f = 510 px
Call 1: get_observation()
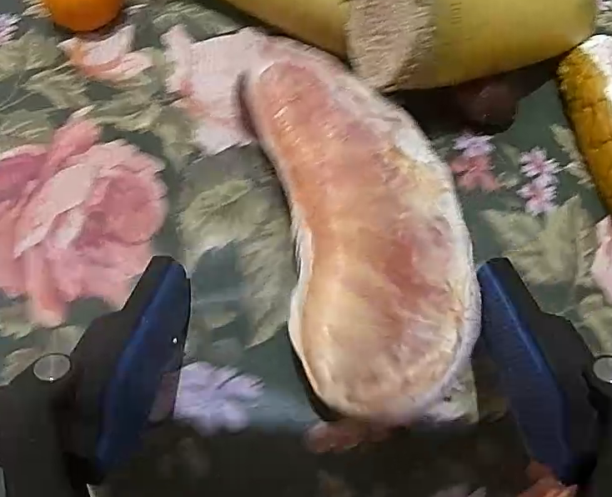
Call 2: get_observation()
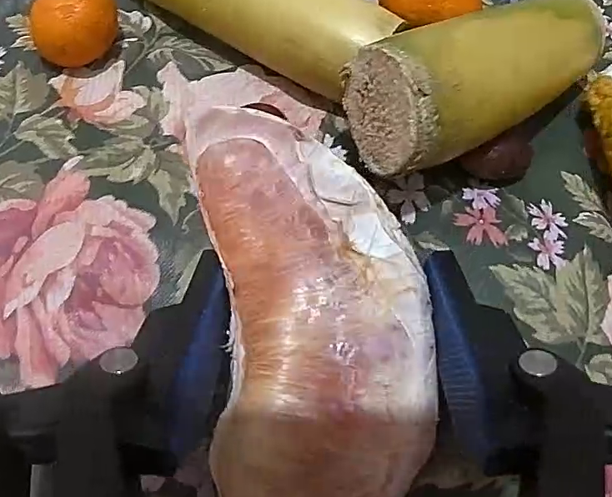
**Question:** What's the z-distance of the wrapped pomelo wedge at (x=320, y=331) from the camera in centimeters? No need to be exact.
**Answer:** 10 cm

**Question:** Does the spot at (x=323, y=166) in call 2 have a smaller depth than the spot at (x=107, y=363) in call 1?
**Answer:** no

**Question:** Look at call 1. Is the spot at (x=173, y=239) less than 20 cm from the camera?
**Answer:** yes

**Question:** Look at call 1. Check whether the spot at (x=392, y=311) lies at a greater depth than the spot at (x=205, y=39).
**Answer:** no

